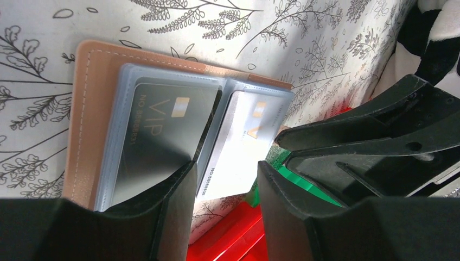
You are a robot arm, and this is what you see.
Q: In order to align with the card holder near 102,57, should the arm translate left or right?
a: left
b: right
A: a
